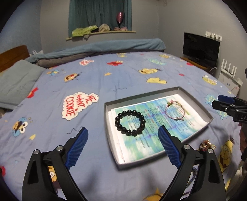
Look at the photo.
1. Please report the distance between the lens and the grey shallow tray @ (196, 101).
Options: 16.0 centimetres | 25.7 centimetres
25.7 centimetres
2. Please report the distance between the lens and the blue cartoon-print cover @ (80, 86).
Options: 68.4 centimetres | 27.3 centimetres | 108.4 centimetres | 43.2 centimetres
43.2 centimetres
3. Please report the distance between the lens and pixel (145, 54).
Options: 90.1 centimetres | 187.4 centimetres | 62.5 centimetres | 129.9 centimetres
90.1 centimetres
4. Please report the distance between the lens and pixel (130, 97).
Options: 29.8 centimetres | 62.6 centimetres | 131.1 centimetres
29.8 centimetres
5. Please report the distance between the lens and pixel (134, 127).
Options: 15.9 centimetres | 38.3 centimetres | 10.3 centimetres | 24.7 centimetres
24.7 centimetres
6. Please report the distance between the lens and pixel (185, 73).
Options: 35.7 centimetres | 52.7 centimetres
52.7 centimetres
